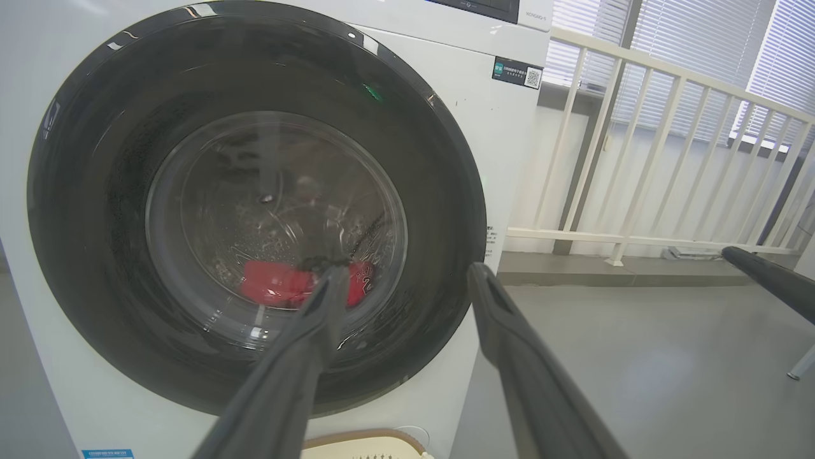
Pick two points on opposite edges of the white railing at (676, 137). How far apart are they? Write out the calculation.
Physical size ≈ 87.4 cm
Opposite edges: (649, 245), (693, 73)
Apparent size = √((693 - 649)² + (245 - 73)²) = 178 px
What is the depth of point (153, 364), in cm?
35.8
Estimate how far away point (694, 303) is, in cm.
151.4
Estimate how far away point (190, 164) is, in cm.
34.6
